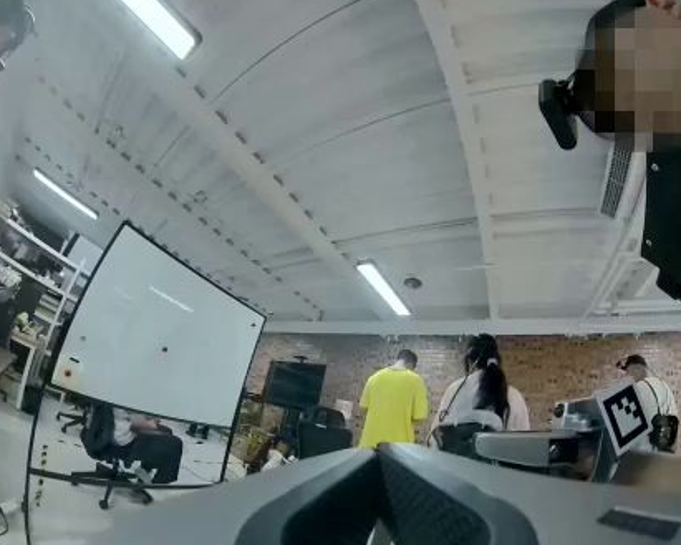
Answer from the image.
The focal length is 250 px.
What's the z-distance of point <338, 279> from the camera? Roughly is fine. 4.2 metres.
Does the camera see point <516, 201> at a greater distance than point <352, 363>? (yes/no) No.
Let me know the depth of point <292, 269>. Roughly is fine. 4.3 metres.
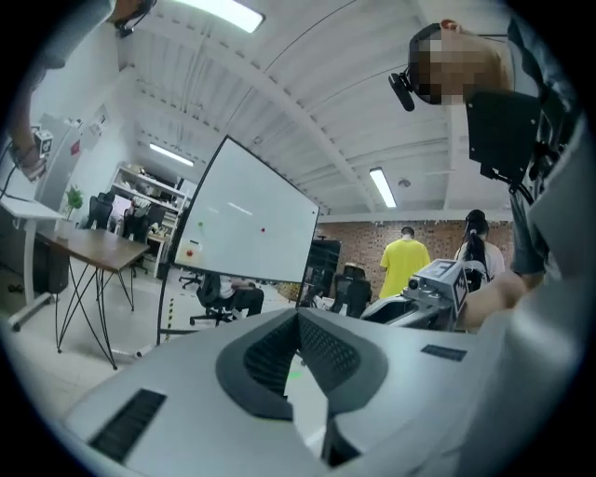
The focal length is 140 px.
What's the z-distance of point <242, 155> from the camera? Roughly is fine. 1.0 metres.
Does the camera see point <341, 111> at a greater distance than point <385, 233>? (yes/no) No.
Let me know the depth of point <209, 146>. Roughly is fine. 3.0 metres.
